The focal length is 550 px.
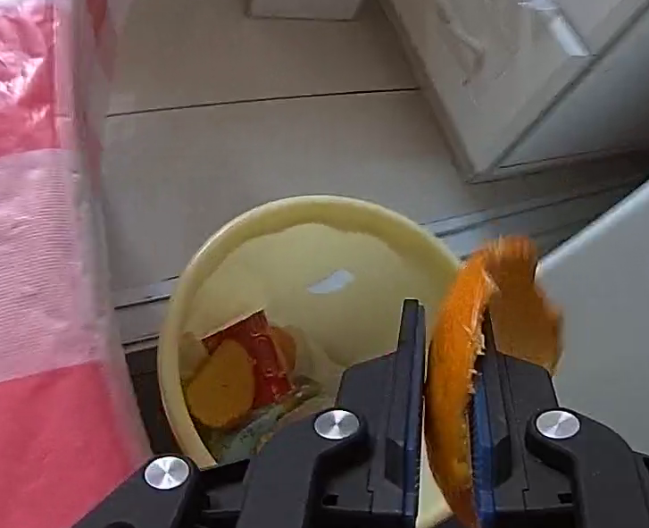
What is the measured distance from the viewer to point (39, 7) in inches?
5.81

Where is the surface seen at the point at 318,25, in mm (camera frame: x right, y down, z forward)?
(-19, -355, 776)

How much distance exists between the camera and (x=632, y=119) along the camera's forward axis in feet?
2.071

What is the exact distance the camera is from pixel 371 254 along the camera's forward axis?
0.400 m

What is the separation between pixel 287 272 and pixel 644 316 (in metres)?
0.261

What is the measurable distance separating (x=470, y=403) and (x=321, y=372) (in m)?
0.453

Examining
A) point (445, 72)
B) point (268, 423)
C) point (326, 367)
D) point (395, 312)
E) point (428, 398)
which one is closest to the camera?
point (428, 398)

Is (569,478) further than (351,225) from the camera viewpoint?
No

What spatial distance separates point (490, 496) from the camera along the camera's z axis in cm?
6.9

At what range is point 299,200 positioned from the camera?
342mm

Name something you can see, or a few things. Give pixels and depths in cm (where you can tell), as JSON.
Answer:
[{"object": "yellow bin", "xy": [229, 259], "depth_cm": 35.3}, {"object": "orange peel", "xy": [453, 339]}]

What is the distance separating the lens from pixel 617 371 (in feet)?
1.124

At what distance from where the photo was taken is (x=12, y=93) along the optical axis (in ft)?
0.440

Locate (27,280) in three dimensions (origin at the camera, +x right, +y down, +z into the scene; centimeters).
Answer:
(-7.1, 0.7, 11.7)

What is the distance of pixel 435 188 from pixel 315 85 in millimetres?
217

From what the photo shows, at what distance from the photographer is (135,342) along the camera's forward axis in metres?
0.534

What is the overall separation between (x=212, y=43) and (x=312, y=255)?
1.458 ft

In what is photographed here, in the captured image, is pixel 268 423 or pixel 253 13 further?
pixel 253 13
